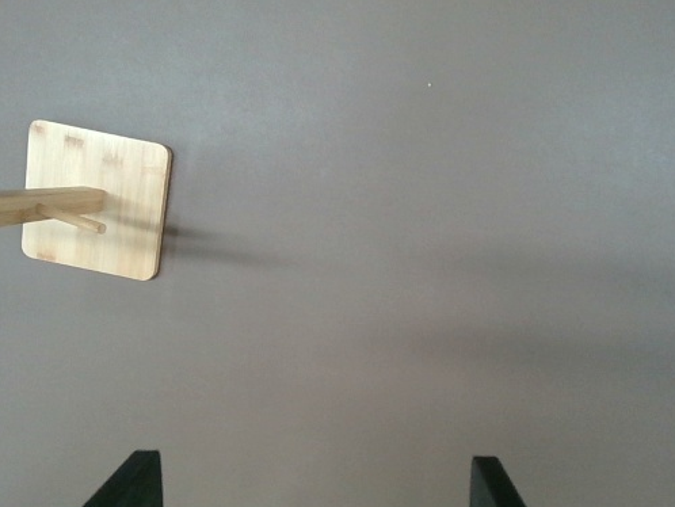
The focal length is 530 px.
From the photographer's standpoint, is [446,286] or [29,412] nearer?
[446,286]

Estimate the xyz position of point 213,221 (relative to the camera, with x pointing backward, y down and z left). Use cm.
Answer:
(-62.1, -3.6, 14.5)

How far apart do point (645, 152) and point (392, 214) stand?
292mm

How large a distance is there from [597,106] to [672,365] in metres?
0.323

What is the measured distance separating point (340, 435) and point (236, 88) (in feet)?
1.418

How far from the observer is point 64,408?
66.5cm

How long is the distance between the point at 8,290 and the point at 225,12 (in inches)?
16.54

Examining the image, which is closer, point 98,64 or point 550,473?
point 98,64

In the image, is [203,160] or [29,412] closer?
[203,160]

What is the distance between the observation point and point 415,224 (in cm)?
60.9

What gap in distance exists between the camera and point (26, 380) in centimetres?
66.2

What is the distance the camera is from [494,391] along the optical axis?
0.632m

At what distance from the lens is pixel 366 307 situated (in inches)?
24.64

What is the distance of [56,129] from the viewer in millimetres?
606

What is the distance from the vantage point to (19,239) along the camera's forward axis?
25.06 inches

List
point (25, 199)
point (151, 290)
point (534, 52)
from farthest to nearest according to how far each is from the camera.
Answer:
point (151, 290) > point (534, 52) > point (25, 199)

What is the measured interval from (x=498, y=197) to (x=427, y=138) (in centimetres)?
10.4

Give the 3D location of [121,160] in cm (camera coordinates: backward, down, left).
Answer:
(-60.7, -10.4, 24.5)

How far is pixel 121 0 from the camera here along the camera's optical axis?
592 mm

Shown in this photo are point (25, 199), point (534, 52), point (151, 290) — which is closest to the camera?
point (25, 199)

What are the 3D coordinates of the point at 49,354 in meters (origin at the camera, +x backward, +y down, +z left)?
(-0.655, 0.127, 0.360)

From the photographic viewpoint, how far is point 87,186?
0.611 metres

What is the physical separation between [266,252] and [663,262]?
1.523 ft
